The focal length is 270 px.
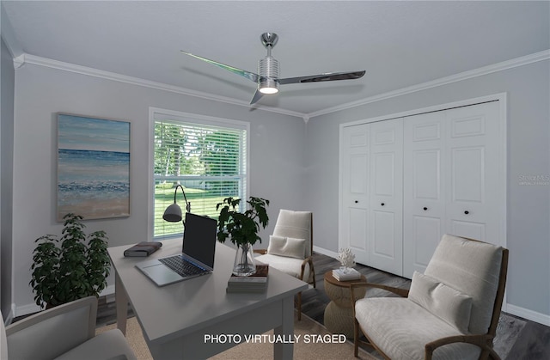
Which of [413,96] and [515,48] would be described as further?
[413,96]

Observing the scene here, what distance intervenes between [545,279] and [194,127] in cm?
435

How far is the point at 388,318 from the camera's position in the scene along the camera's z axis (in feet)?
5.86

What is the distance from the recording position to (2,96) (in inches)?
87.4

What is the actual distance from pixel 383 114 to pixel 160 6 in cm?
319

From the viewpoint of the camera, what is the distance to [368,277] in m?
3.74

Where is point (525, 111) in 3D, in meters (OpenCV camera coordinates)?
(2.56, -0.70, 2.72)

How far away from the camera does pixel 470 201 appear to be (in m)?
3.11

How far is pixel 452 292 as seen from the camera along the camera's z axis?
176 centimetres

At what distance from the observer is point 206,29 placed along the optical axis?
7.22ft

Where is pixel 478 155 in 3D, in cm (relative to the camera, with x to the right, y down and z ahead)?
(232, -28, 304)

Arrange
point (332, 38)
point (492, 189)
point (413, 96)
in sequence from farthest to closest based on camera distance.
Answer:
1. point (413, 96)
2. point (492, 189)
3. point (332, 38)

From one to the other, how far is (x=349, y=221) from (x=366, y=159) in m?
1.07

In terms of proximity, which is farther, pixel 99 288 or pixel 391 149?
pixel 391 149

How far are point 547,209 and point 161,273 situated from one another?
11.4 ft

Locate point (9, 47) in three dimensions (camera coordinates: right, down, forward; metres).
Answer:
(-2.38, -1.18, 2.38)

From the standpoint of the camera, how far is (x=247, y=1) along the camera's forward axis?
5.99 feet

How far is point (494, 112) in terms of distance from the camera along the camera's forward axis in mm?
2924

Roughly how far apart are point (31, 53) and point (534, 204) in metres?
5.23

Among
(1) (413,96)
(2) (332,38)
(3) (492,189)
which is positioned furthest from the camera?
(1) (413,96)

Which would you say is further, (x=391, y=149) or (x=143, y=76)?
(x=391, y=149)

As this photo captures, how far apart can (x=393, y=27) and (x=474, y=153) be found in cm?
188

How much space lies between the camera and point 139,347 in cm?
218
